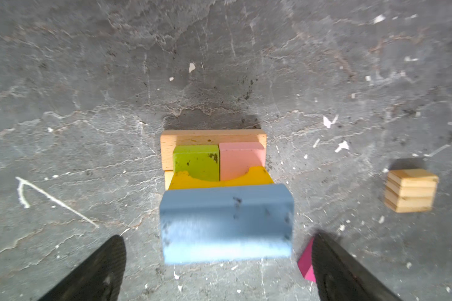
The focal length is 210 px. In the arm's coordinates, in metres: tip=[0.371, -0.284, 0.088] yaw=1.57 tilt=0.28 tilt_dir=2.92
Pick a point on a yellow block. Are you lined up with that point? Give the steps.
Yellow block: pixel (257, 176)
Spot straight below the gripper: (217, 250)
Gap right in the image ~ 0.025 m
Gap up in the image ~ 0.021 m
Image right, in the arm's axes = (cos(yaw), sin(yaw)) = (cos(1.57), sin(1.57)) = (0.001, 1.000)
Image up, in the arm's axes = (-sin(yaw), cos(yaw)) = (-1.000, 0.001)
Move = gap right * image right + gap up * image up = 0.025 * (0.001, 1.000) + 0.021 * (-1.000, 0.001) = (-0.021, 0.025) m
New position = tip + move = (0.371, -0.284) + (-0.021, 0.025) = (0.350, -0.259) m
Length of the move = sqrt((-0.021)**2 + 0.025**2) = 0.033 m
Lined up (within 0.02 m)? 0.033 >= 0.02, so no
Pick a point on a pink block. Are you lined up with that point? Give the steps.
Pink block: pixel (241, 155)
Spot straight below the gripper: (217, 250)
Gap right in the image ~ 0.018 m
Gap up in the image ~ 0.028 m
Image right, in the arm's axes = (cos(yaw), sin(yaw)) = (cos(1.57), sin(1.57)) = (0.001, 1.000)
Image up, in the arm's axes = (-sin(yaw), cos(yaw)) = (-1.000, 0.001)
Move = gap right * image right + gap up * image up = 0.018 * (0.001, 1.000) + 0.028 * (-1.000, 0.001) = (-0.028, 0.018) m
New position = tip + move = (0.371, -0.284) + (-0.028, 0.018) = (0.343, -0.266) m
Length of the move = sqrt((-0.028)**2 + 0.018**2) = 0.033 m
Lined up (within 0.02 m)? 0.033 >= 0.02, so no
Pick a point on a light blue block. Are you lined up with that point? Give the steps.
Light blue block: pixel (223, 223)
Spot straight below the gripper: (217, 250)
Gap right in the image ~ 0.003 m
Gap up in the image ~ 0.013 m
Image right, in the arm's axes = (cos(yaw), sin(yaw)) = (cos(1.57), sin(1.57)) = (0.001, 1.000)
Image up, in the arm's axes = (-sin(yaw), cos(yaw)) = (-1.000, 0.001)
Move = gap right * image right + gap up * image up = 0.003 * (0.001, 1.000) + 0.013 * (-1.000, 0.001) = (-0.013, 0.003) m
New position = tip + move = (0.371, -0.284) + (-0.013, 0.003) = (0.358, -0.281) m
Length of the move = sqrt((-0.013)**2 + 0.003**2) = 0.013 m
Lined up (within 0.02 m)? 0.013 < 0.02, so yes
